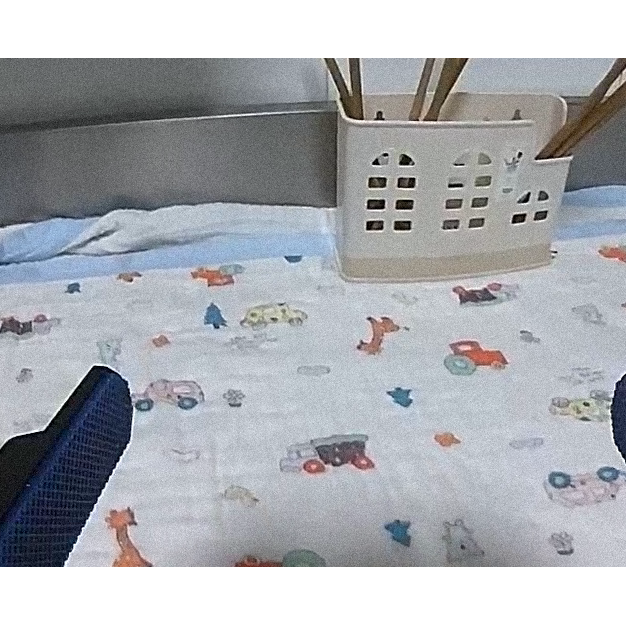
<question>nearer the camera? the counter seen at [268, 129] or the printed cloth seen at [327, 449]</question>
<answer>The printed cloth</answer>
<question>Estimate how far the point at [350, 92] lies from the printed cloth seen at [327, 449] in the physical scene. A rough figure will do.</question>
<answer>25 centimetres</answer>
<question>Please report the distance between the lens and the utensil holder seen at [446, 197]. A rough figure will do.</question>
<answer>45 centimetres</answer>
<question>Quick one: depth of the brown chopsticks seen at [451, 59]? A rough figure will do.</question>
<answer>42 centimetres</answer>
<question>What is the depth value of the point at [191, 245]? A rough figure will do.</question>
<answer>53 centimetres</answer>
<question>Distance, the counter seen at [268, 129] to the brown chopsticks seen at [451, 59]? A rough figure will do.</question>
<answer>18 centimetres</answer>
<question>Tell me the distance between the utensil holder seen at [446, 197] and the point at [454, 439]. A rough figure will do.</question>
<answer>19 centimetres</answer>
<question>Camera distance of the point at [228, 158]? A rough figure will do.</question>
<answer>53 centimetres</answer>
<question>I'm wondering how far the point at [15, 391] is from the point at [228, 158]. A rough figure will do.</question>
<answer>28 centimetres</answer>
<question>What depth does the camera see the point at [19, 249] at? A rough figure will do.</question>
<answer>51 centimetres</answer>
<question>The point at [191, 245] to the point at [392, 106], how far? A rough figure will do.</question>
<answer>22 centimetres</answer>
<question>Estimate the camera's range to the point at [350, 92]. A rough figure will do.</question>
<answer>42 centimetres</answer>
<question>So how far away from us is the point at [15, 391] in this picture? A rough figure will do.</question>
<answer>39 centimetres</answer>
